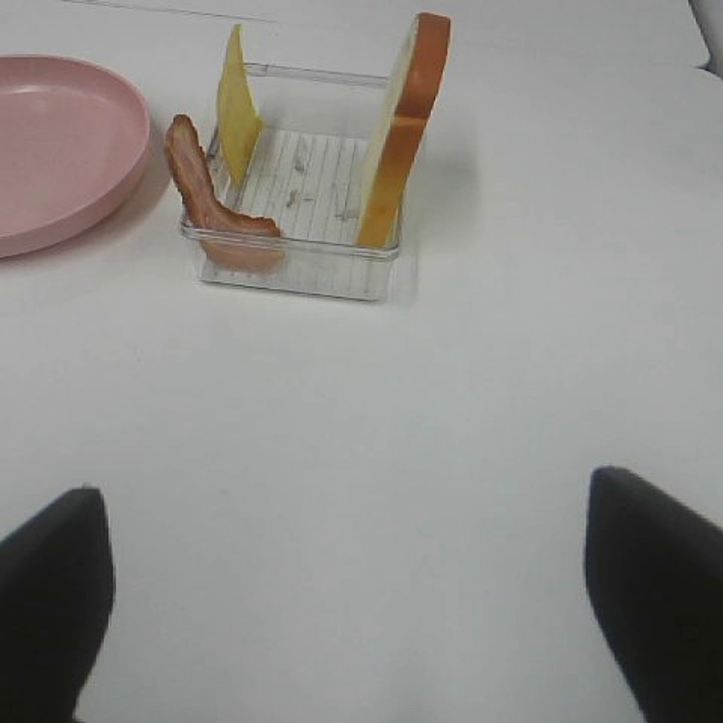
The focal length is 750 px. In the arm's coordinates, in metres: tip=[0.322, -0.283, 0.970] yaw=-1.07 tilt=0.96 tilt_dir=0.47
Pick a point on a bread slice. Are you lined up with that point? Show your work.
Bread slice: pixel (401, 127)
Going straight down, the gripper lands: below the picture
Offset right in the picture ≈ 0.050 m
Offset up in the picture ≈ 0.298 m
Picture right, in the arm's axes = (cos(yaw), sin(yaw)) = (cos(-1.07), sin(-1.07)) = (0.480, -0.877)
Picture up, in the arm's axes = (-sin(yaw), cos(yaw)) = (0.877, 0.480)
Move = offset right × picture right + offset up × picture up = 0.050 × (0.480, -0.877) + 0.298 × (0.877, 0.480) = (0.285, 0.099) m
New position = tip + move = (0.322, -0.283) + (0.285, 0.099) = (0.607, -0.184) m
Distance to move = √(0.285² + 0.099²) = 0.302 m
Lined up (within 0.02 m)? 0.302 ≥ 0.02, so no
